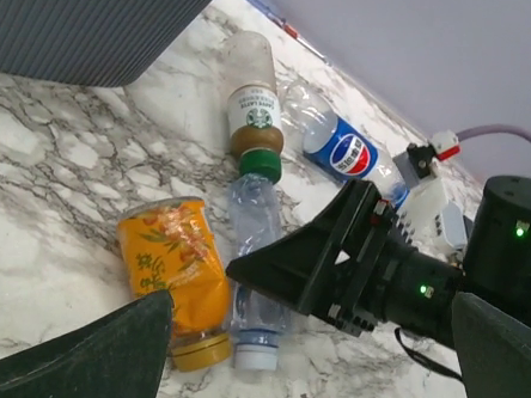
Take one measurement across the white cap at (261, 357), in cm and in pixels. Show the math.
Actual size: about 3.2 cm
Edges: (235, 357), (276, 357)
Apparent size = 276 - 235 = 41 px
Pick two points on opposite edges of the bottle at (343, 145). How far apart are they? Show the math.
Actual size: about 5.9 cm
Edges: (324, 168), (357, 130)
Apparent size = sqrt((357 - 324)^2 + (168 - 130)^2) = 50 px
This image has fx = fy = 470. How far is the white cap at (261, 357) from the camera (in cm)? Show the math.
Distance from the camera = focal length * actual size / apparent size = 470 * 3.2 / 41 = 36.7 cm
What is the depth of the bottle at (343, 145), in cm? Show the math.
Distance from the camera = focal length * actual size / apparent size = 470 * 5.9 / 50 = 55.5 cm
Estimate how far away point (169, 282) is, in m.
0.31
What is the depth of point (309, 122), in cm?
52.3
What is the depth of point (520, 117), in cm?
85.2
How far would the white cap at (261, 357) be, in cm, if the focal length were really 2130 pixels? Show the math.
Distance from the camera = focal length * actual size / apparent size = 2130 * 3.2 / 41 = 166.2 cm
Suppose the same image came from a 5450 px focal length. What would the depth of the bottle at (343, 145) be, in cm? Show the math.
Distance from the camera = focal length * actual size / apparent size = 5450 * 5.9 / 50 = 643.1 cm
